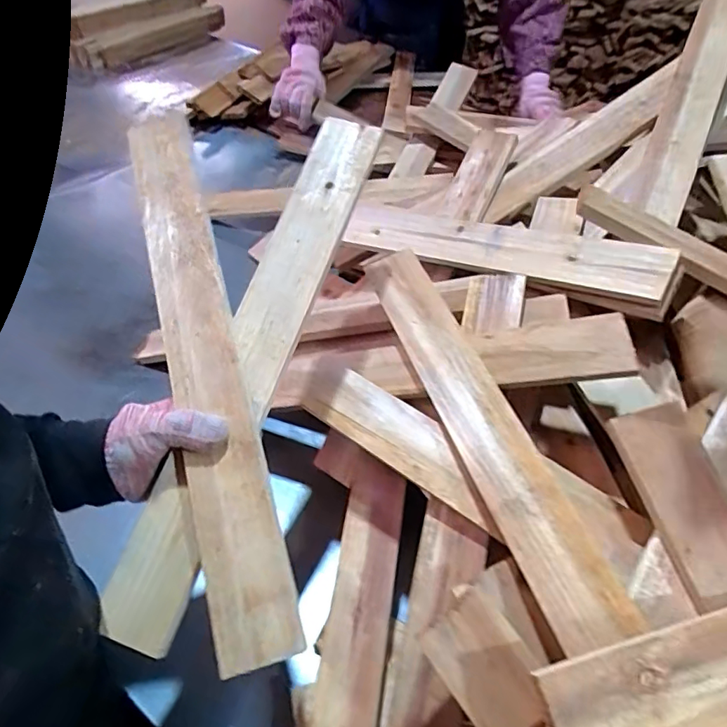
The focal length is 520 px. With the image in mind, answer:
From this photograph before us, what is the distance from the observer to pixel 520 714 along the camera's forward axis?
347mm

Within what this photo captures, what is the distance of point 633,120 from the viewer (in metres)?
0.652

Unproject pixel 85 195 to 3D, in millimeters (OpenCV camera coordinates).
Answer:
(-582, -351, 1095)

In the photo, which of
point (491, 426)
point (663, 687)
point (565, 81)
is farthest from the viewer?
point (565, 81)

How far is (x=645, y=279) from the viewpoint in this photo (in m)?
0.513

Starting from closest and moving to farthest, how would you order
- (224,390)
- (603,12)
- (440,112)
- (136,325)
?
1. (224,390)
2. (136,325)
3. (440,112)
4. (603,12)

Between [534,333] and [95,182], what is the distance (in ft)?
3.352

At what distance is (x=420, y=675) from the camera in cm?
42.8

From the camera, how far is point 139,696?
1.604ft

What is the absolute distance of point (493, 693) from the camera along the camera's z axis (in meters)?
0.350

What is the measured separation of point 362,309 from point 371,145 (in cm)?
20.3

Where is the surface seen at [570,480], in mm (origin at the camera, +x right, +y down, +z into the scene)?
(186, 105, 470)

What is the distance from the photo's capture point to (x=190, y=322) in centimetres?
43.8

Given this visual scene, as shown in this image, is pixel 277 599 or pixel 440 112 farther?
pixel 440 112

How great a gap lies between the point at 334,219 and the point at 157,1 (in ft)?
5.677

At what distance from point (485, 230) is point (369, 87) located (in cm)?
105.3

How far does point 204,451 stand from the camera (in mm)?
399

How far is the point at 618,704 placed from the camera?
0.308 meters

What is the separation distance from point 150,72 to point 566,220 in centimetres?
136.9

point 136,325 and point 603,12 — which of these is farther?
point 603,12

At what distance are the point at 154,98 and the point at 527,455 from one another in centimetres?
145.1

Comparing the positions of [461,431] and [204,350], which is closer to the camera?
[204,350]

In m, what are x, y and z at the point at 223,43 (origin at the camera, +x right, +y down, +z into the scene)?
(-0.450, -1.032, 1.684)
